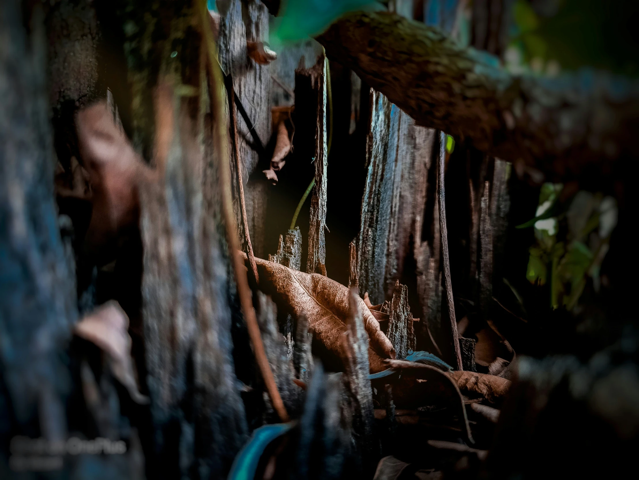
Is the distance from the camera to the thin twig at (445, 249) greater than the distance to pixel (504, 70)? yes
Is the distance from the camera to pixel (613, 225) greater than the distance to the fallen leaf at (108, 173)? no
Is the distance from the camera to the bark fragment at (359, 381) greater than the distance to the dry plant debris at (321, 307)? no
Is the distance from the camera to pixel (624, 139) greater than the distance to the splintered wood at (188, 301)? no
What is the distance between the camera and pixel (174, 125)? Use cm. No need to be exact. 16
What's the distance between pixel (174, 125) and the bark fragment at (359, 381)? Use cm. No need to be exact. 13
